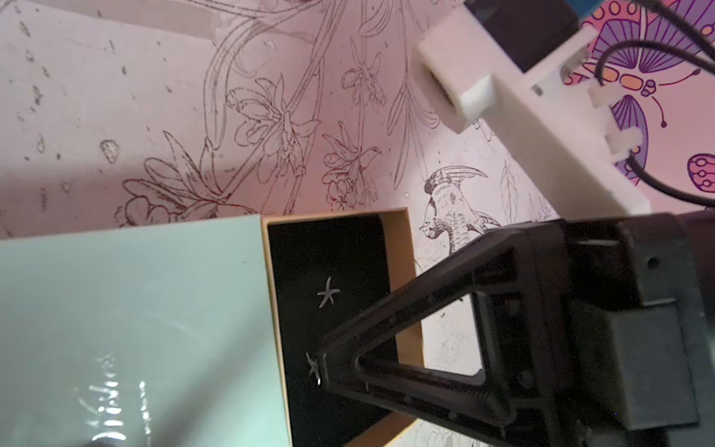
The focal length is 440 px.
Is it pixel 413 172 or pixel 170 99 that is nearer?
pixel 170 99

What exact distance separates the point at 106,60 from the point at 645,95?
0.559 m

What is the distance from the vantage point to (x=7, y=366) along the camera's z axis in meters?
0.078

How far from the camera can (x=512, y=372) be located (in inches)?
5.51

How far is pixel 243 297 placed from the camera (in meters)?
0.123

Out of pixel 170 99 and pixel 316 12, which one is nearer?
pixel 170 99

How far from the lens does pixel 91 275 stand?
9.1 cm

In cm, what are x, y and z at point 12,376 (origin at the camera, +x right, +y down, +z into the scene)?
(-6.5, 2.7, 7.9)

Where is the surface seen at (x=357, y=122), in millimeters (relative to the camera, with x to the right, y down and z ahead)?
(-1, -50, 236)

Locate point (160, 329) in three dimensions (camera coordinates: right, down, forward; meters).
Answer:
(-0.047, 0.024, 0.102)

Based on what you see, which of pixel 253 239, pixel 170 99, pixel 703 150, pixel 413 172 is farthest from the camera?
pixel 703 150

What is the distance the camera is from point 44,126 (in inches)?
4.67

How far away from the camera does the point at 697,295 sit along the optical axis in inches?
4.24

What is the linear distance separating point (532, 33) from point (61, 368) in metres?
0.153

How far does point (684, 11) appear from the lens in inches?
18.23

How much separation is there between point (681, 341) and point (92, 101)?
0.552 ft

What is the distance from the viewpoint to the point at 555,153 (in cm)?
14.1

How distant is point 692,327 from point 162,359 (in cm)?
12.5

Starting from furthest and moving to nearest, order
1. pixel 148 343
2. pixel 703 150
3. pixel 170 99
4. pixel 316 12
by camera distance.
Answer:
1. pixel 703 150
2. pixel 316 12
3. pixel 170 99
4. pixel 148 343

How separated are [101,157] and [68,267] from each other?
53 millimetres

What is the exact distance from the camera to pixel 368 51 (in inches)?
9.87

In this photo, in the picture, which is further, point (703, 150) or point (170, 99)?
point (703, 150)

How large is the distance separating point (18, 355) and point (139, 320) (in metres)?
0.024
